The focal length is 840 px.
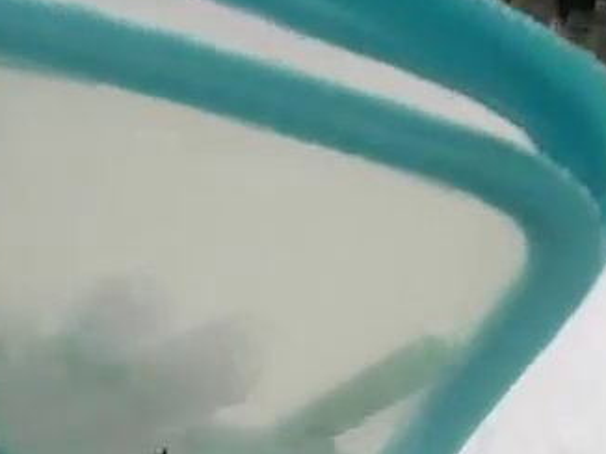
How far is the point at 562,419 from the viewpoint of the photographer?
0.364m

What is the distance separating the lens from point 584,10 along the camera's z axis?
79.92 inches

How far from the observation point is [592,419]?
0.369m

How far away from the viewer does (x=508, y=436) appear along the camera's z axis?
351 mm
